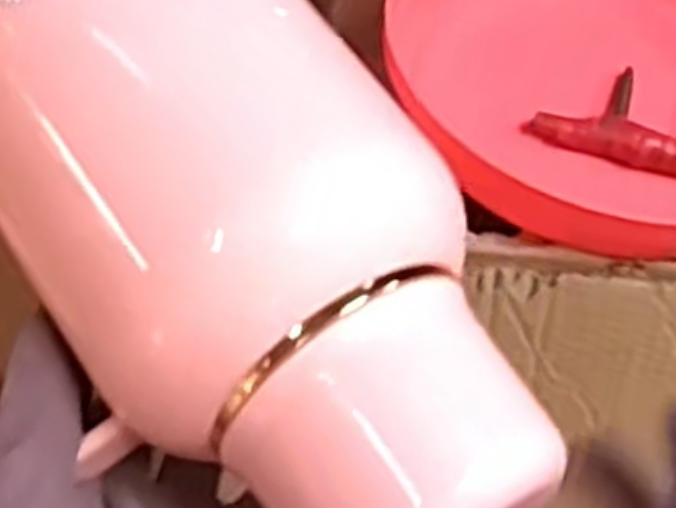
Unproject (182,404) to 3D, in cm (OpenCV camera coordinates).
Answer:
(-4.5, 4.3, 33.9)

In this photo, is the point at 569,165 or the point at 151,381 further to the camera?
the point at 569,165

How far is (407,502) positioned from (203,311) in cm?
7.7

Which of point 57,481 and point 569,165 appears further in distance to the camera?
point 569,165

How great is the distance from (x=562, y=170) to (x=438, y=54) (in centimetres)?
9.0

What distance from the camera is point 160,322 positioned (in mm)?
338

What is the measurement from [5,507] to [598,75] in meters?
0.38

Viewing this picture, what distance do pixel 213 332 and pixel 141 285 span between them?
0.03 metres

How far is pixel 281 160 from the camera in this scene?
33.7 centimetres

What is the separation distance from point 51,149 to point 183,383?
0.275 ft

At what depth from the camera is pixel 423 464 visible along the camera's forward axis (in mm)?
311

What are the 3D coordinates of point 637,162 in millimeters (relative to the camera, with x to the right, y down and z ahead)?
(142, -44, 552)

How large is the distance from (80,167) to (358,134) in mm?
84

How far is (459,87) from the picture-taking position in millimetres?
586

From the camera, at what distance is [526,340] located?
52.7 cm

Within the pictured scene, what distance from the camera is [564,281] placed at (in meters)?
0.52

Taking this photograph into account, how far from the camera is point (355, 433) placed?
315mm

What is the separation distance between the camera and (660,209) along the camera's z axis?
546mm

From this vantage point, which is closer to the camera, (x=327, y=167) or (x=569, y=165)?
(x=327, y=167)

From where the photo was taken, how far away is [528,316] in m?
0.52

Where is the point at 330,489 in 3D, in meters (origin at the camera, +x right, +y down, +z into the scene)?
(-0.002, 0.062, 0.314)
